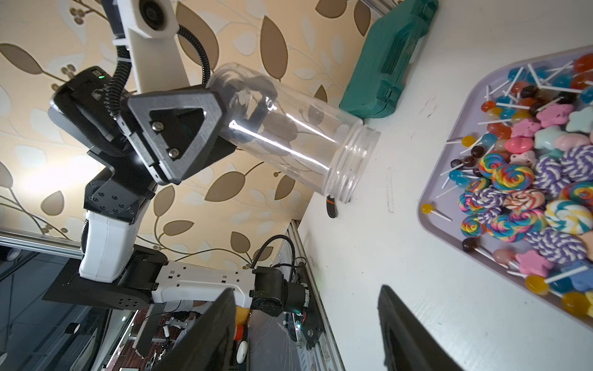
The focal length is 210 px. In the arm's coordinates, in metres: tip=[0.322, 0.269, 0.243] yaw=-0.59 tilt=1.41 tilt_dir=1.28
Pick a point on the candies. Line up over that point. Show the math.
Candies: at (528, 180)
Going straight down, the gripper lands at: (546, 346)
Offset right in the image ≈ 0.068 m (measured parallel to the ground, though from here the point appears left of the landing spot)
Offset up in the image ≈ 0.116 m
Image right, in the arm's axes = (cos(yaw), sin(yaw)) = (cos(-0.59), sin(-0.59)) = (0.831, -0.556)
Image up, in the arm's axes = (-sin(yaw), cos(yaw)) = (0.556, 0.831)
Move = offset right · image right + offset up · image up = 0.068 · (0.831, -0.556) + 0.116 · (0.556, 0.831) = (0.121, 0.059) m
Goal = tip + move = (0.322, 0.269) + (0.121, 0.059) = (0.443, 0.328) m
Distance to move = √(0.121² + 0.059²) = 0.135 m
Lined up to begin with (within 0.02 m)? 0.135 ≥ 0.02, so no
